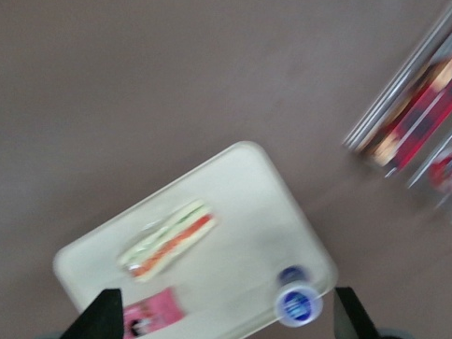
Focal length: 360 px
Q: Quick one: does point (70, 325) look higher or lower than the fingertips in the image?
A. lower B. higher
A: A. lower
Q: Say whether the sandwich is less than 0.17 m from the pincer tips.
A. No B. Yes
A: A. No
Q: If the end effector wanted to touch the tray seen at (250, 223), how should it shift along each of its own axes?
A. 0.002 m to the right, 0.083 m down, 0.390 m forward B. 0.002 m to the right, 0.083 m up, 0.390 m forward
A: A. 0.002 m to the right, 0.083 m down, 0.390 m forward
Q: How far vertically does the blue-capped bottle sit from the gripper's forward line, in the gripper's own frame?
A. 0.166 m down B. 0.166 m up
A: A. 0.166 m down
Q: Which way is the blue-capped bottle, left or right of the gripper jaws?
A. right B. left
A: A. right
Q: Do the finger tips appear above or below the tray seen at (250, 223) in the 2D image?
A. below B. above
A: A. below
